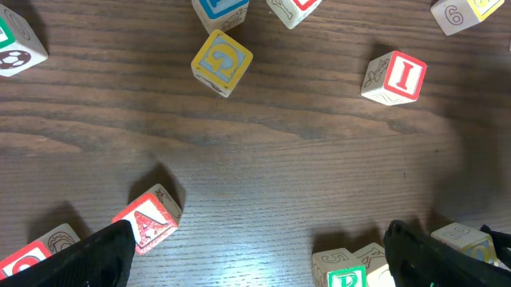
If columns are counted from the image's left edge, is the block seen at x=222, y=60's column number minus the big red-framed cube seen at x=34, y=252's negative or positive? Format: JSON
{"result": "positive"}
With a barrier placed midway between the block seen at x=222, y=60 and the big red-framed cube seen at x=34, y=252, which side of it in the image, right or left, would the arm reach to grab the big red-framed cube seen at x=34, y=252? Format: JSON
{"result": "left"}
Which of the block seen at x=222, y=60 or the big red-framed cube seen at x=34, y=252 leaves more empty space between itself and the bottom of the image? Format: JSON
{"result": "the block"}
